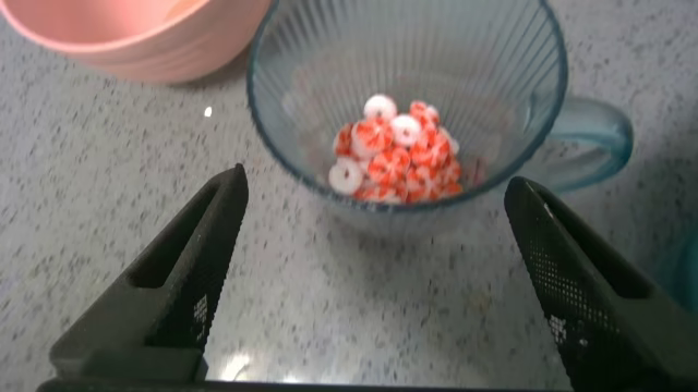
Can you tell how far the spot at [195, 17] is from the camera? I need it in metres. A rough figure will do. 0.16 m or so.
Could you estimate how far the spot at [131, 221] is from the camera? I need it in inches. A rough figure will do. About 8 in from the camera.
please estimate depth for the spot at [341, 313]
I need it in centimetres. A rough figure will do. It's 18 cm away.
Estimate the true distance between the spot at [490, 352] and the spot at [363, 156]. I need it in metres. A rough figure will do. ~0.11 m
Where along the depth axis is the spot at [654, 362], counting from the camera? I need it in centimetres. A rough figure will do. The camera is 6 cm from the spot at [654, 362].
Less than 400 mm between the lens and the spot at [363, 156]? yes
